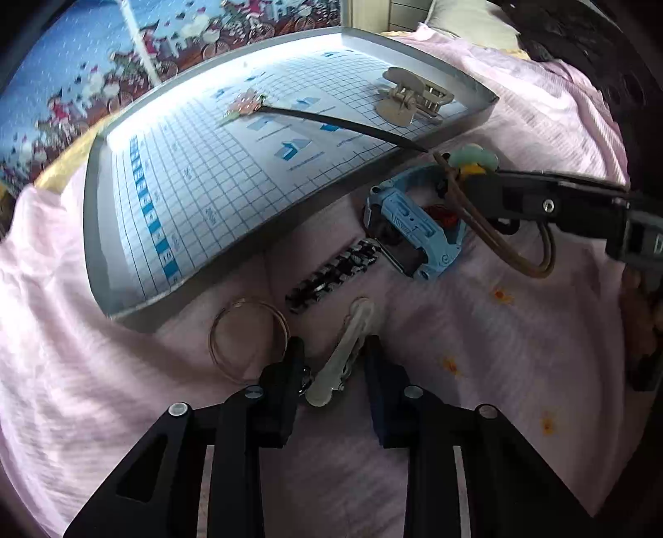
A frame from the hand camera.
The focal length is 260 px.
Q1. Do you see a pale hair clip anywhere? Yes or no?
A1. Yes

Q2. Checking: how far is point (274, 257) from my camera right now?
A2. 13.4 cm

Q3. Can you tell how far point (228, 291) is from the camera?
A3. 12.7 cm

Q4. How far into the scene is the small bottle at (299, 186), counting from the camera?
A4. Not in this picture

